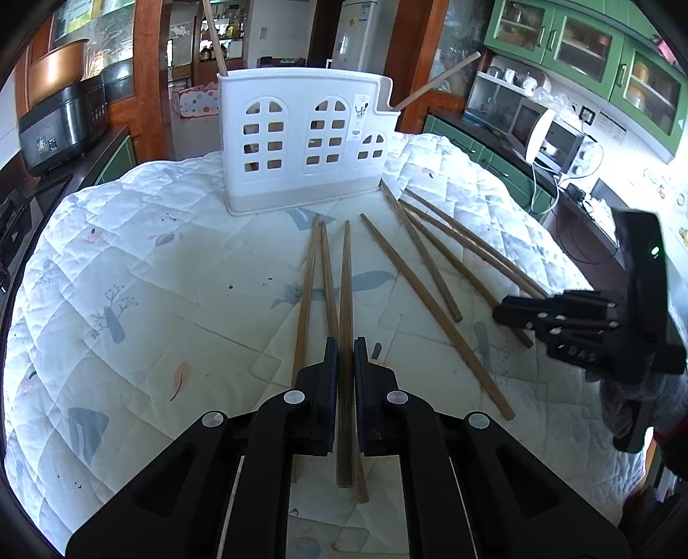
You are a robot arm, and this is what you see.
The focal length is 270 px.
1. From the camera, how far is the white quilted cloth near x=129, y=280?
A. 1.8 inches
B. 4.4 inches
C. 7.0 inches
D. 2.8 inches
C. 7.0 inches
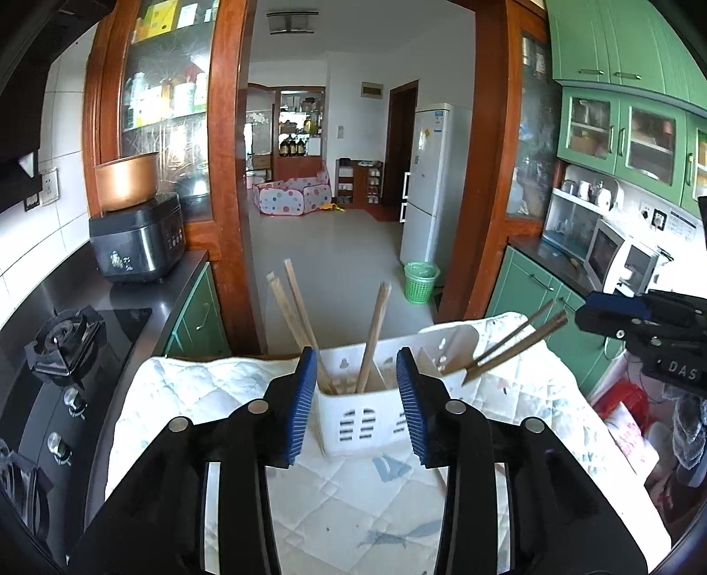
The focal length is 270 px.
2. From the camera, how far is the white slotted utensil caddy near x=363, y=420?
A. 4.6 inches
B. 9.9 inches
B. 9.9 inches
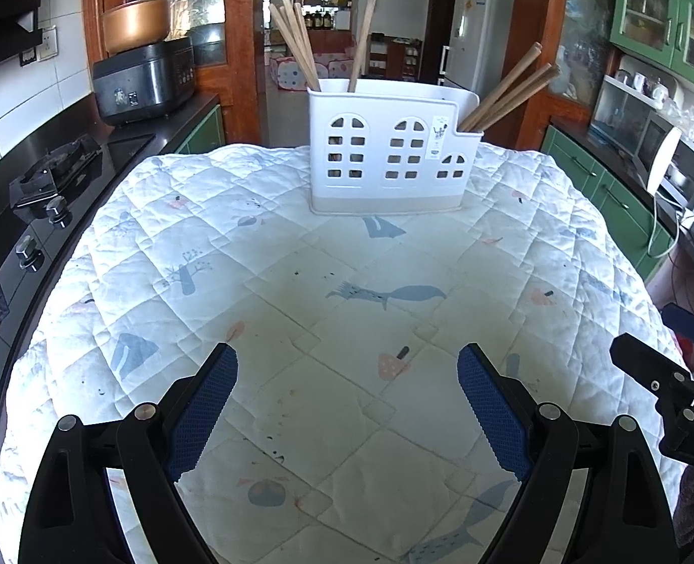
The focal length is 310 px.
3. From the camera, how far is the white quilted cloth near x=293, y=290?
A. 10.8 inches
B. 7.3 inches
A. 10.8 inches
